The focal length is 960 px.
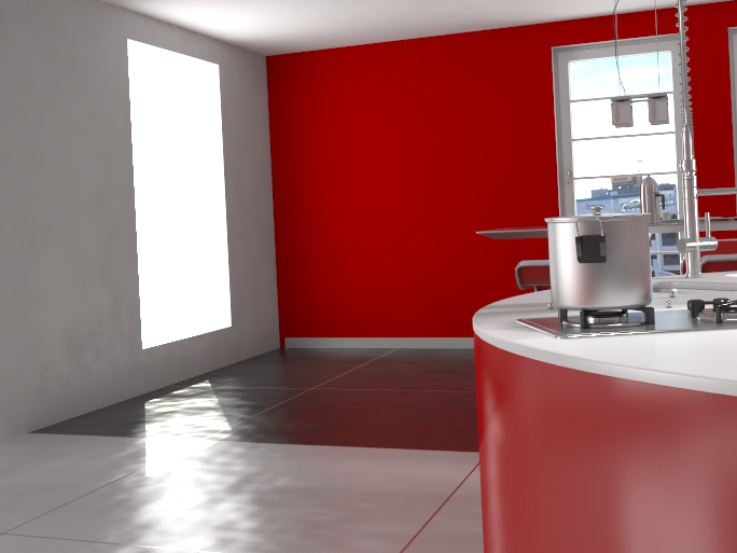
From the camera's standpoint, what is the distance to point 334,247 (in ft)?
27.2

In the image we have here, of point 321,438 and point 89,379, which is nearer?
point 321,438

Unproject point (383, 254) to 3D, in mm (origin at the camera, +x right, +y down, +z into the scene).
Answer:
(122, -185, 8153)

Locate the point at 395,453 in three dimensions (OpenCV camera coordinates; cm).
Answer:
(13, 83, 453)

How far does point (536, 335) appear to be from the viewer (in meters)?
1.68

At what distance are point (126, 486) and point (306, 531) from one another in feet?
3.53

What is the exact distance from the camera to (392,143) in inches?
317

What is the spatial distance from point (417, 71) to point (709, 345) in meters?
6.71

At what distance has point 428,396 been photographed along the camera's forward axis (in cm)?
593

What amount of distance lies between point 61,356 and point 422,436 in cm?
225

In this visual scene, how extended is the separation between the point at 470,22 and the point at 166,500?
4.80 meters

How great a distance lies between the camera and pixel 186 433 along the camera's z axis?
5.14m

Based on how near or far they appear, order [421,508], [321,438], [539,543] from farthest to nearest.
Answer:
[321,438] > [421,508] > [539,543]

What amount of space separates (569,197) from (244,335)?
2871 millimetres

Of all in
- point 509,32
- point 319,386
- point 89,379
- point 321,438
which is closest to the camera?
point 321,438

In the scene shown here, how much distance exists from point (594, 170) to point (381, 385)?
2641 mm

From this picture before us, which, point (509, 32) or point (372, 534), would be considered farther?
point (509, 32)

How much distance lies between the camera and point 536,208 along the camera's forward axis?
7701mm

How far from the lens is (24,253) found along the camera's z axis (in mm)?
5320

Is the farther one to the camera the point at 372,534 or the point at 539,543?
the point at 372,534

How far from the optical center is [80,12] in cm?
583

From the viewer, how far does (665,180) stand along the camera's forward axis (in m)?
7.48

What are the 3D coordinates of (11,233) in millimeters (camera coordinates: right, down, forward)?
(-1977, -238, 5219)
